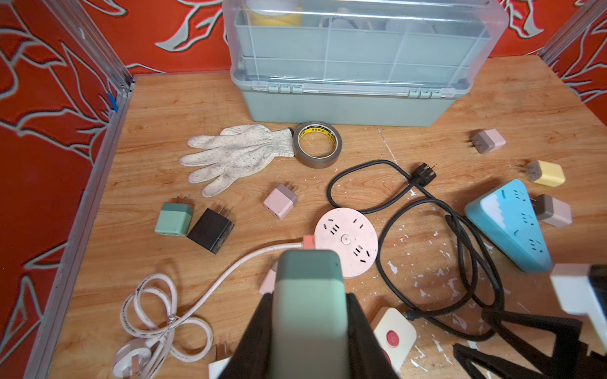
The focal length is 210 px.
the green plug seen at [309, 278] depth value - 77mm.
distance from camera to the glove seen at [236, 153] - 405mm.
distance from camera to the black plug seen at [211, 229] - 328mm.
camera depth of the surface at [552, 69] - 611mm.
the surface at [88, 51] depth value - 429mm.
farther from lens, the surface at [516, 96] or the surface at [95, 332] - The surface at [516, 96].
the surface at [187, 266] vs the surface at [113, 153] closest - The surface at [187, 266].
